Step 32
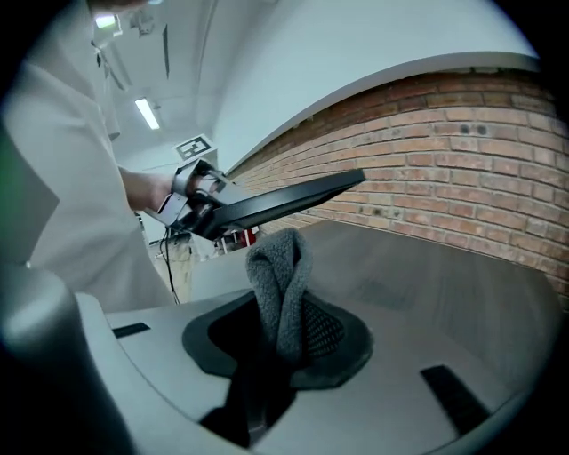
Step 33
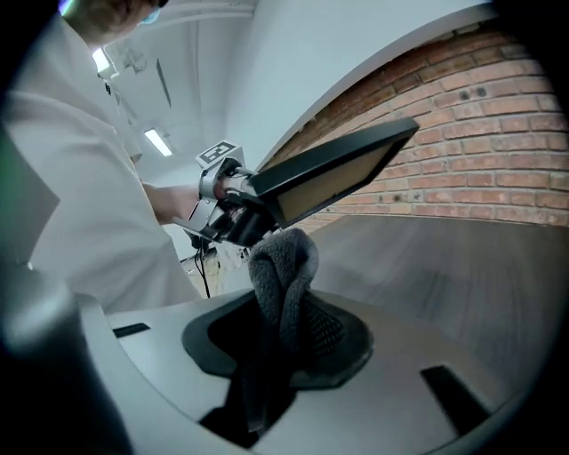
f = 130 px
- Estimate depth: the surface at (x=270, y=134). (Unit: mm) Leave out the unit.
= 1066
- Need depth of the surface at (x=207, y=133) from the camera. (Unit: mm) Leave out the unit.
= 2573
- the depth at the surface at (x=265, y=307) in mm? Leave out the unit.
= 82
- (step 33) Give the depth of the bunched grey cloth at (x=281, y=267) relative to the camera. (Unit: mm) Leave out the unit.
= 89
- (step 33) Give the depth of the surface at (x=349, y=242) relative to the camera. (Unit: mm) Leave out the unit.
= 498
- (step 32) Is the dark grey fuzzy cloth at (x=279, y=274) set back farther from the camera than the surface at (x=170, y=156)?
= no
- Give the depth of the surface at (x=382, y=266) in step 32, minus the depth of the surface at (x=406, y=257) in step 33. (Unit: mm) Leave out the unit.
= 59
